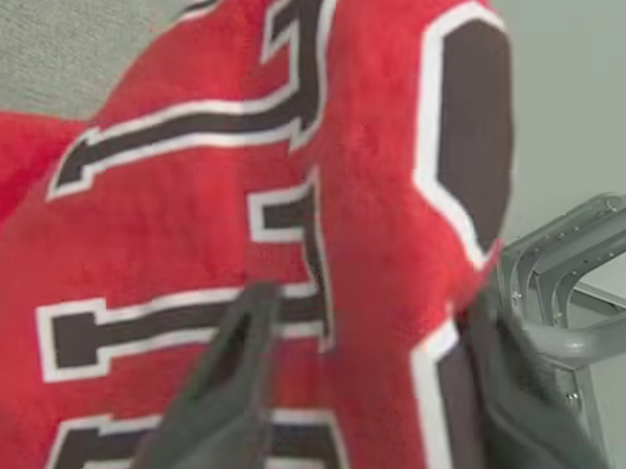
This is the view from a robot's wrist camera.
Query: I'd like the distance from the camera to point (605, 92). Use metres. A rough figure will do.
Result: 0.72 m
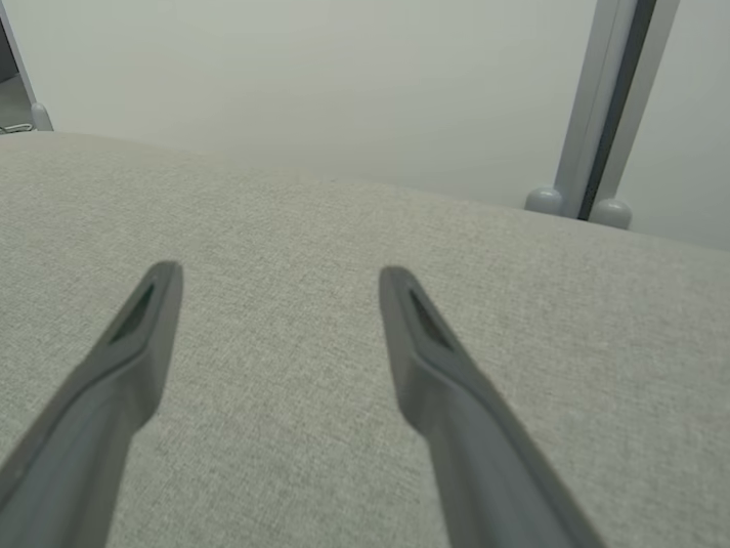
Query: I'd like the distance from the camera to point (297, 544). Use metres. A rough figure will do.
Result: 0.16 m
